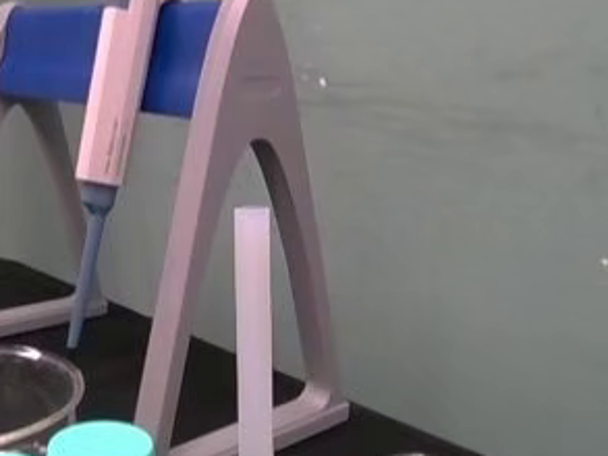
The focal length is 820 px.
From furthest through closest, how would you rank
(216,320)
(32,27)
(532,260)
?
(216,320)
(532,260)
(32,27)

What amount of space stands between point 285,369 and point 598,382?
374mm

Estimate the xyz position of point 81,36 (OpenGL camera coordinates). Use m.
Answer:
(-0.152, 0.132, -0.544)

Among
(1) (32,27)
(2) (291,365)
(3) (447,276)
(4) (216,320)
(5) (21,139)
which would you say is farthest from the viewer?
(5) (21,139)

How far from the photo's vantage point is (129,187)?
45.45 inches

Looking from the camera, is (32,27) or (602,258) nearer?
(32,27)

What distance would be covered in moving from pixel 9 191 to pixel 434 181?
3.053 feet

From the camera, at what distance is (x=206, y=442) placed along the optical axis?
483 millimetres

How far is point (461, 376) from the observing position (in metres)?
0.842

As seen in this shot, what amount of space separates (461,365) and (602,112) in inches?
11.24

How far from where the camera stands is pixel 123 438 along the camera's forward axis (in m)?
0.260

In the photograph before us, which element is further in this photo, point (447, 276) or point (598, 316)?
point (447, 276)

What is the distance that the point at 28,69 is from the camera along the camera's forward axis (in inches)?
23.14

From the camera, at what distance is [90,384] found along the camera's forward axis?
582 mm

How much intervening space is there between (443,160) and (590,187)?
14.3cm

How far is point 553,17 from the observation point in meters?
0.711

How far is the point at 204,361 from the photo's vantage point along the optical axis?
25.16 inches

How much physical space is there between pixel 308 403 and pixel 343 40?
453mm

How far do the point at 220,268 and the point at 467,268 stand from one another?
34.7cm

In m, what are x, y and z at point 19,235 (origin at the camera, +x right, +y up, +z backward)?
(-0.527, -0.014, -1.469)

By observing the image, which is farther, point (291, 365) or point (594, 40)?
point (291, 365)

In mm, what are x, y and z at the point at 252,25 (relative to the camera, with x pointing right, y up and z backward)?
(-28, 108, -431)

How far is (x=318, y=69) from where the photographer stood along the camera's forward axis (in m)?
0.895
